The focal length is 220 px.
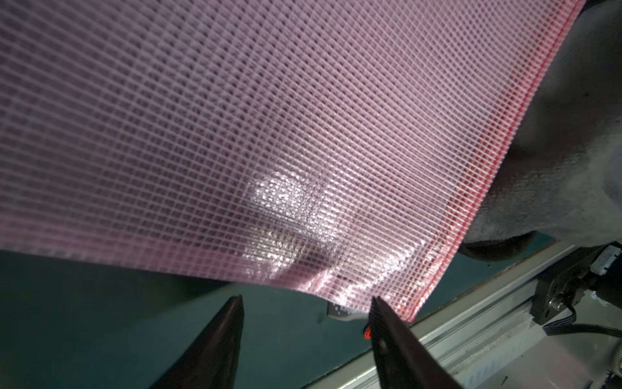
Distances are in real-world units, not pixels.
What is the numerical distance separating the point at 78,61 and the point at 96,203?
1.66 inches

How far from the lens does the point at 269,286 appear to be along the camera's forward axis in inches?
4.44

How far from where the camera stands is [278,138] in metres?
0.088

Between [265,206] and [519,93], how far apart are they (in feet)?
0.483

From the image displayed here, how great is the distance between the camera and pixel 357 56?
3.39 inches

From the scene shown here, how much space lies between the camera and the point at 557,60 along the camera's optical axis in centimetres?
12.4

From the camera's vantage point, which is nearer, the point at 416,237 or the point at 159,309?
the point at 159,309

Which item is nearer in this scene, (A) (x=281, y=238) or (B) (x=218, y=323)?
(B) (x=218, y=323)

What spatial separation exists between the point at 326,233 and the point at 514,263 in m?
0.202

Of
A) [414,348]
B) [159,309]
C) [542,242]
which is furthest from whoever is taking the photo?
[542,242]

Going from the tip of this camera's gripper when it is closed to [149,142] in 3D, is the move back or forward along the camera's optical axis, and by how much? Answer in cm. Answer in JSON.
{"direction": "back", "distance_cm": 1.9}

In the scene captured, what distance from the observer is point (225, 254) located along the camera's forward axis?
0.322ft

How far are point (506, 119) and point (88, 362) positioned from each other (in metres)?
0.232

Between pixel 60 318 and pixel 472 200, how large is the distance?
0.657ft

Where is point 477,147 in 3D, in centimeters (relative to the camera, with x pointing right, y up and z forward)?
(9.2, 2.2, 11.9)

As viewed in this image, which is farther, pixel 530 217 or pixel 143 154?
pixel 530 217

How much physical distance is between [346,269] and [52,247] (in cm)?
12.2

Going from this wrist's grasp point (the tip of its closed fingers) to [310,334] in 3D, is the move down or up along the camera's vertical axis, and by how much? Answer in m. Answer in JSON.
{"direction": "down", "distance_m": 0.032}

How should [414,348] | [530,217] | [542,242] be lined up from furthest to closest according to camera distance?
[542,242] > [530,217] > [414,348]

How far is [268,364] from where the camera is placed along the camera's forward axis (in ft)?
0.425

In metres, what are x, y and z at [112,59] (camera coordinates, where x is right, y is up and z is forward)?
(-0.060, 0.037, 0.066)

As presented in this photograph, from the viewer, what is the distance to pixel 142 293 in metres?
0.093

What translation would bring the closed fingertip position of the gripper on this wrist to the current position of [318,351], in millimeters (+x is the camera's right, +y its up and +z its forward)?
(6, -47, 45)

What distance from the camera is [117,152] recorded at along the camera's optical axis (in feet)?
0.243

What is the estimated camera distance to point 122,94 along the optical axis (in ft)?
0.227

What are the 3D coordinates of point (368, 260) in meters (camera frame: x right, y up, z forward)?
(0.034, -0.037, 0.124)

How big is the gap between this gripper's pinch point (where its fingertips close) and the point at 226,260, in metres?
0.043
